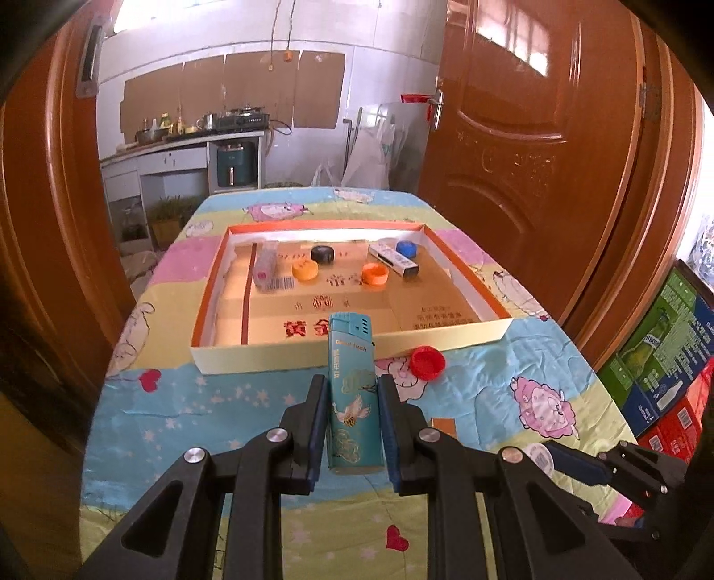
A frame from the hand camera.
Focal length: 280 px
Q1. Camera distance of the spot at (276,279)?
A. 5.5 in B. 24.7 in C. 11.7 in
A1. C.

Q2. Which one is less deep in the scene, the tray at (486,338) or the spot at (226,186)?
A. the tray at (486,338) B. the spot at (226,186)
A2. A.

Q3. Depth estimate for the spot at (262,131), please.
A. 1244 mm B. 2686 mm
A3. A.

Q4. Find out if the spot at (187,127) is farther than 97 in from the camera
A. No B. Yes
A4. A.

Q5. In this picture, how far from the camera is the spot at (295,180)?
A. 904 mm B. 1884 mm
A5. B.

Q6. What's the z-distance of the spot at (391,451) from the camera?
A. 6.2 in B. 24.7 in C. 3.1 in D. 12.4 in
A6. C.

